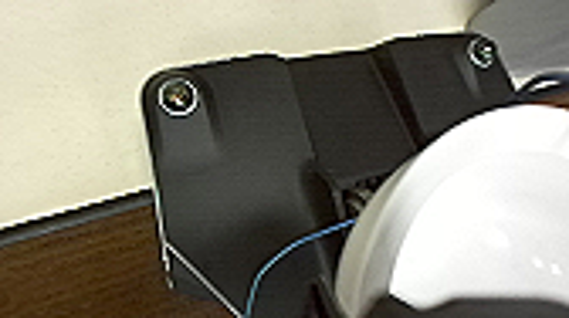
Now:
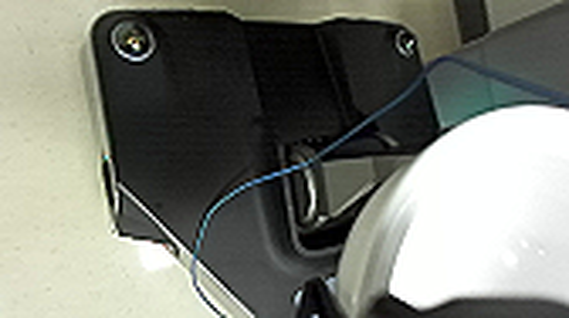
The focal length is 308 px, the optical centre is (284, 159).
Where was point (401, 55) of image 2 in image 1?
[476, 66]
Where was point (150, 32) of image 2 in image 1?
[195, 85]
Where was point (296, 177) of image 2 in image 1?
hidden
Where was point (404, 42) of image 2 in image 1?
[479, 51]
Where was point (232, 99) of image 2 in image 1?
[279, 144]
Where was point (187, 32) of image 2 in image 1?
[231, 80]
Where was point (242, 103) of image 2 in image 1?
[290, 146]
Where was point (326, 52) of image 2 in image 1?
[383, 77]
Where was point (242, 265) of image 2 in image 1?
out of view
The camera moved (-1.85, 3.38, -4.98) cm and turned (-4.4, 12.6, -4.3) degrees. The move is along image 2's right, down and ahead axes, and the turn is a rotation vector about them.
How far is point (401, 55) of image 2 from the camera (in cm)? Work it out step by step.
Same point in image 1: (476, 66)
Lens distortion: small
With the camera's turn undone = (476, 66) rotated by (4.4, -12.6, 4.3) degrees = (402, 62)
Disparity in y = 62 - 55 = 7 px, too small to triangulate
Depth ≈ 66.1 cm
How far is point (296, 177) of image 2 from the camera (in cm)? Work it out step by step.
Same point in image 1: hidden, so can't triangulate
Depth ≈ 43.3 cm
